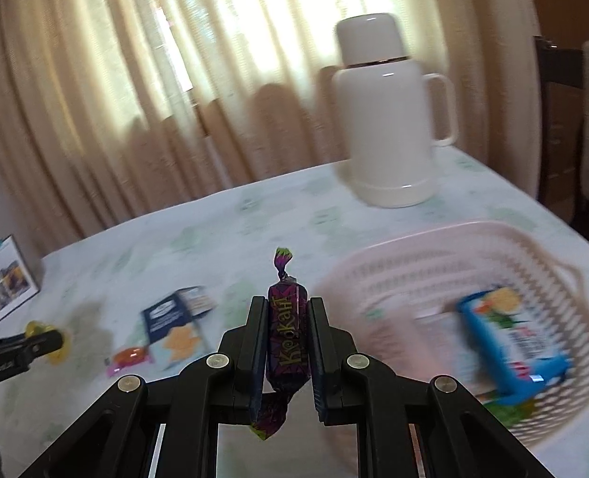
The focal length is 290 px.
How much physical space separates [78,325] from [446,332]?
442 mm

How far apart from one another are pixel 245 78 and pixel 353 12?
15.17 inches

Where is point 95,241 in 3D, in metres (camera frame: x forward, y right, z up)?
(0.483, -0.396, -0.008)

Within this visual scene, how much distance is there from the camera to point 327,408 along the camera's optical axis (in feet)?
0.215

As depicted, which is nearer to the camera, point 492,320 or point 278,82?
point 492,320

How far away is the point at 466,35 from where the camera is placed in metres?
0.666

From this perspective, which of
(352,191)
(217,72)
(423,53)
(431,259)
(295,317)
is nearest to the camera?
(295,317)

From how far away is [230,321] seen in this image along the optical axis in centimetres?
27.4

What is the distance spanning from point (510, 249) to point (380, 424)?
185mm

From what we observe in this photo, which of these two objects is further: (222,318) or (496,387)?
(222,318)

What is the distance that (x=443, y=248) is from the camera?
19.6 centimetres

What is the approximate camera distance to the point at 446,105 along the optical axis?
0.315 m

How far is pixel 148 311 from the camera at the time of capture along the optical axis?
0.951ft

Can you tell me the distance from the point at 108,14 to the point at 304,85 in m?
0.680

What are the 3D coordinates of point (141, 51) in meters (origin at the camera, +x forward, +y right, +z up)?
(0.636, -0.450, 0.551)

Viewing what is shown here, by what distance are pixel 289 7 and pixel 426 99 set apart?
0.616m

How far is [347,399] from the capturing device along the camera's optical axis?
68 millimetres

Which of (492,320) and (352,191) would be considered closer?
(492,320)

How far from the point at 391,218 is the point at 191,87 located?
73.6cm

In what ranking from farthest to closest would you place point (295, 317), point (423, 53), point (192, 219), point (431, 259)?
point (423, 53), point (192, 219), point (431, 259), point (295, 317)

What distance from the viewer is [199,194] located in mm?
939

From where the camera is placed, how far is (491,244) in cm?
18.3

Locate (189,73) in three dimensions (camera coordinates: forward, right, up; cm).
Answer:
(72.4, -31.2, 49.3)
